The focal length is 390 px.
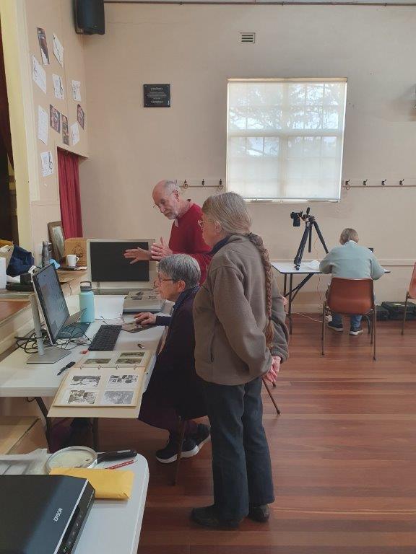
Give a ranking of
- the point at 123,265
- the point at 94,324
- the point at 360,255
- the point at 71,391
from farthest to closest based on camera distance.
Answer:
1. the point at 360,255
2. the point at 123,265
3. the point at 94,324
4. the point at 71,391

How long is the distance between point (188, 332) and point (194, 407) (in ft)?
1.29

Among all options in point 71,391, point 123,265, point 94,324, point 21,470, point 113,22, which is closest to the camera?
point 21,470

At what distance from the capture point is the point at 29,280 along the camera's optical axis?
248cm

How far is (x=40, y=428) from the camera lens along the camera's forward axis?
170cm

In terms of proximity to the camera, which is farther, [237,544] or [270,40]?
[270,40]

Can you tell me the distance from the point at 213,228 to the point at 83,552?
1.12 meters

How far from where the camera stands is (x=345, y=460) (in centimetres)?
220

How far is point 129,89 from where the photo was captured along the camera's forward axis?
14.9ft

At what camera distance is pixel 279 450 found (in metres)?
2.29

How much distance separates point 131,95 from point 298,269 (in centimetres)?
278

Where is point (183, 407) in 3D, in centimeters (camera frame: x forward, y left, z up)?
(198, 13, -66)

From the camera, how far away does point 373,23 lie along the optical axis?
4469 millimetres

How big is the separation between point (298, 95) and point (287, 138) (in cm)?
50

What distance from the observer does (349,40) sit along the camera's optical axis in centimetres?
451

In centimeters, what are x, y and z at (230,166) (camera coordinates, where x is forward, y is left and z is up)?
(475, -27, 135)

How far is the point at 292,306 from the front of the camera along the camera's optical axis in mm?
5047

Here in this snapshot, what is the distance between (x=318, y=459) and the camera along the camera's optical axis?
221cm

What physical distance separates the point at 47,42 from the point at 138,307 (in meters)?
2.54

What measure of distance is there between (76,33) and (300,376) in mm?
4185

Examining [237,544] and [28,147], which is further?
[28,147]

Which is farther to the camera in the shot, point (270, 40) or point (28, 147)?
point (270, 40)

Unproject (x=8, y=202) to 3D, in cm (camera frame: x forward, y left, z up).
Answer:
(361, 184, 69)
